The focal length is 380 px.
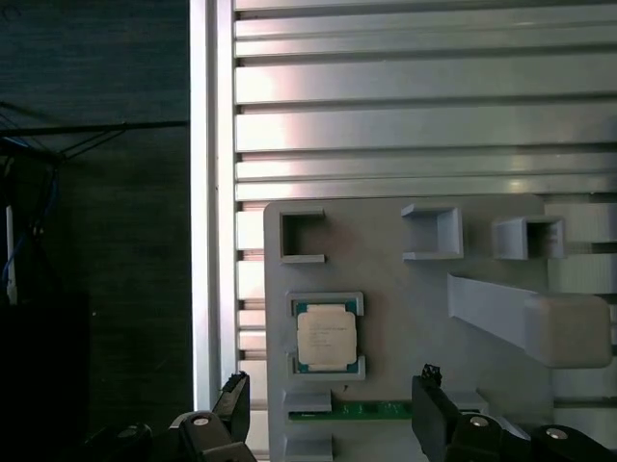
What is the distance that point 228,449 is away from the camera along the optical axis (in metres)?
0.091

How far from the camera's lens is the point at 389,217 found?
0.297 m

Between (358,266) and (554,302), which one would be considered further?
(358,266)

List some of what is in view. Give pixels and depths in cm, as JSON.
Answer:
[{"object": "grey fixture tray", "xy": [404, 289], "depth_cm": 29.4}, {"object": "green memory stick", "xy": [352, 410], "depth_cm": 27.9}]

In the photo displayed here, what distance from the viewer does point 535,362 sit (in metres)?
0.289

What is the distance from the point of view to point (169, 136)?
1173 millimetres

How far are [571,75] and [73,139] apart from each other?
4.015 ft

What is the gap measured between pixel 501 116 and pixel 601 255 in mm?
133

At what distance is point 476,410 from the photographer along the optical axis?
267 mm

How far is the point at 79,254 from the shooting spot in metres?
1.180

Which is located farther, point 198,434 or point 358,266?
point 358,266

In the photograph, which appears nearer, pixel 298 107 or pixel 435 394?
pixel 435 394

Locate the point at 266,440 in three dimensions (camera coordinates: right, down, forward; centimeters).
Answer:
(-3.2, 16.2, 30.0)

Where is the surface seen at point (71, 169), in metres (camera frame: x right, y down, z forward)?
(-0.743, -0.210, 1.194)

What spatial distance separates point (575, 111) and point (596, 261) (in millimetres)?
119

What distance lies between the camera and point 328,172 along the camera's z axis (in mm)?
307

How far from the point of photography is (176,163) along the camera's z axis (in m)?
1.168

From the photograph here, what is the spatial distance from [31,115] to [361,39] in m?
1.327
